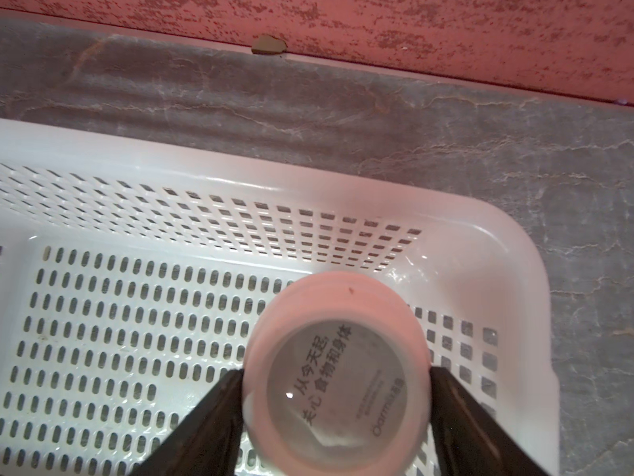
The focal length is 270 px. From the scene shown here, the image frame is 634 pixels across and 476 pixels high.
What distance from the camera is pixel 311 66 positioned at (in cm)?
23.1

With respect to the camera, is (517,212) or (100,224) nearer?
(100,224)

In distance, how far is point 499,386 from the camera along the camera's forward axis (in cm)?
11.3

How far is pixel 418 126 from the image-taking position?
0.224m

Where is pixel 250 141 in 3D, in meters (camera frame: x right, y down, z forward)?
(-0.054, -0.075, 0.224)

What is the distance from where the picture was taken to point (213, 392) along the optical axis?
8.5 centimetres

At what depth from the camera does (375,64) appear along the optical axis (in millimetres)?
253

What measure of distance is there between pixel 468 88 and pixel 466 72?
0.093 feet

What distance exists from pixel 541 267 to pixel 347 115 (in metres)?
0.175

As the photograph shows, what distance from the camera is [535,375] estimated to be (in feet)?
0.339

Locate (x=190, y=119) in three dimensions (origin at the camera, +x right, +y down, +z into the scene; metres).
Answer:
(-0.104, -0.091, 0.226)

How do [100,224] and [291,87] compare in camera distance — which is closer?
[100,224]

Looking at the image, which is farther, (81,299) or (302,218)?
(81,299)

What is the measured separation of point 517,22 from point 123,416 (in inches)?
15.49

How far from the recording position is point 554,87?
9.53 inches

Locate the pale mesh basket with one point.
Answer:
(245,173)

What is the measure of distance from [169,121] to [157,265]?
0.363 ft

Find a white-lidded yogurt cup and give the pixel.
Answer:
[337,371]

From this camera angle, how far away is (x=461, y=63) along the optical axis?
23.5cm
